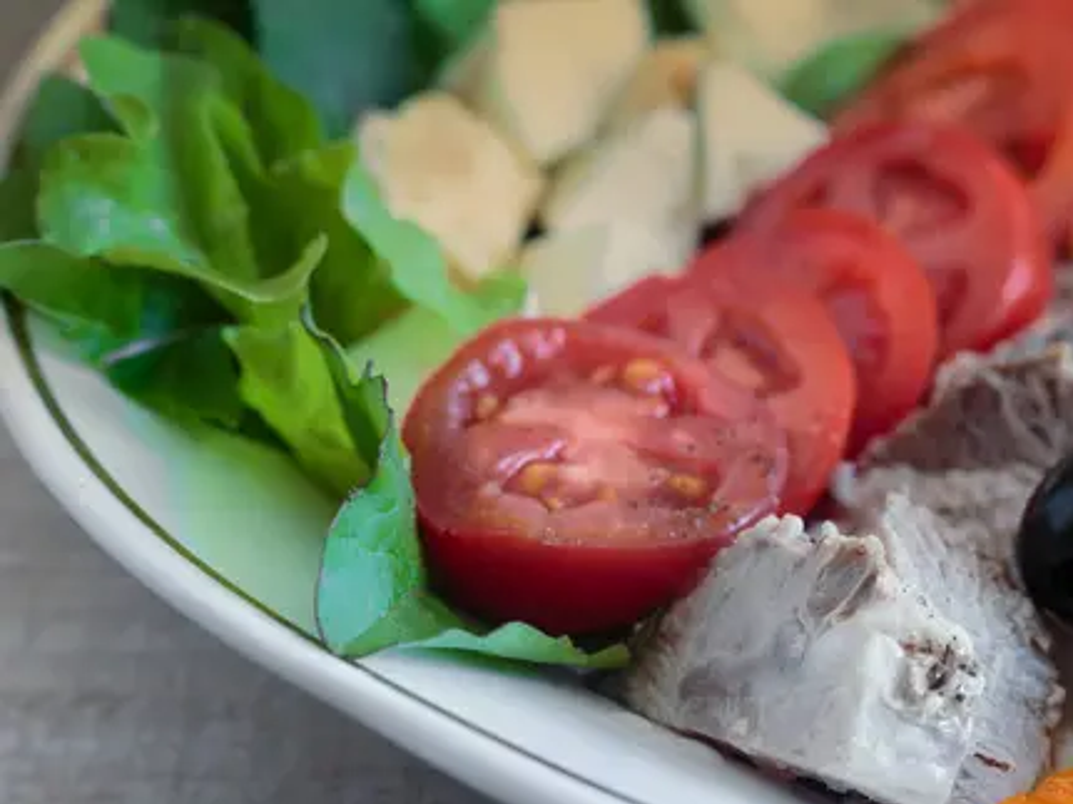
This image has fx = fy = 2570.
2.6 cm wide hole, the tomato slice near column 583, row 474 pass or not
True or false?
False
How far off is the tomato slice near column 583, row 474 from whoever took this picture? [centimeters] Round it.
28 cm
